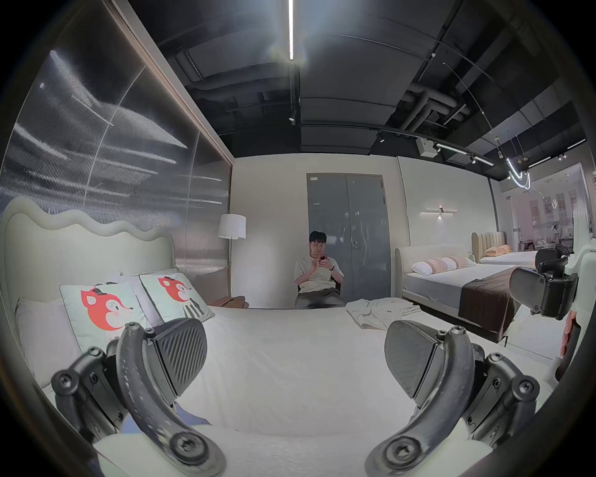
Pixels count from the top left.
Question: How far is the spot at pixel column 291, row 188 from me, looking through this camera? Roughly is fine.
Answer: 3.0 m

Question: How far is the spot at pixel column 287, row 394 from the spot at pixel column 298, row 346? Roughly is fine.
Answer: 0.3 m

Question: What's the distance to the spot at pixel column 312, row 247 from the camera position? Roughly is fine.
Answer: 2.0 m

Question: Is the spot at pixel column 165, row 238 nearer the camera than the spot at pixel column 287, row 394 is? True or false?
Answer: false

